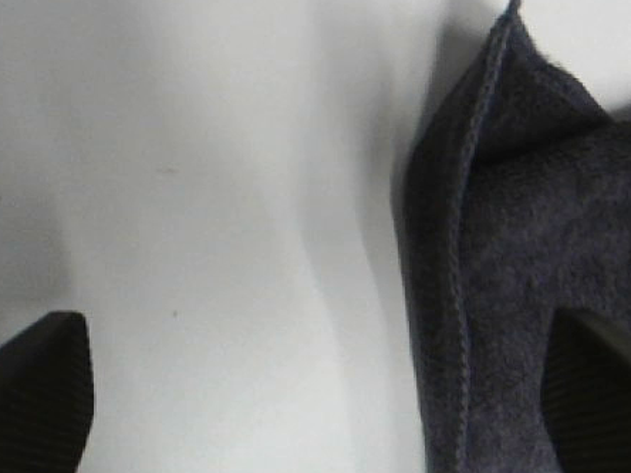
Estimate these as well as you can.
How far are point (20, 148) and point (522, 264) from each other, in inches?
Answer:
5 in
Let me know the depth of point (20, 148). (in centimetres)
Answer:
14 cm
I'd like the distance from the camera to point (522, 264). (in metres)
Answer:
0.19 m
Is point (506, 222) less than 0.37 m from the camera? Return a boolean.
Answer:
True
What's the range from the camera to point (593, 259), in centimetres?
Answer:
20 cm
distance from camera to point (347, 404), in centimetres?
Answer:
18 cm
